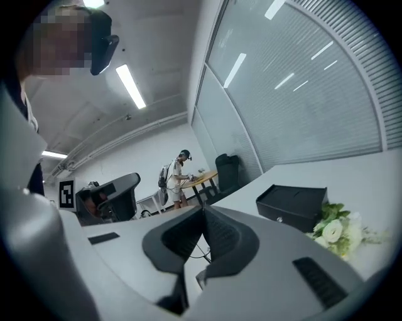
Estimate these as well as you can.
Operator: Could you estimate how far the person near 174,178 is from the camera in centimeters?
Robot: 185 cm.
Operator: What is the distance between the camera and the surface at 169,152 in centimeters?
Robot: 316 cm.
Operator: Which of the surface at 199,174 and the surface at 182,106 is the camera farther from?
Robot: The surface at 182,106.
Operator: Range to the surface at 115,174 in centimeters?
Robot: 280 cm.
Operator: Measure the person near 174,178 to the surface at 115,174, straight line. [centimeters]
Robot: 291 cm.
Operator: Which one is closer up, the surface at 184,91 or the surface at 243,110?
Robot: The surface at 243,110.
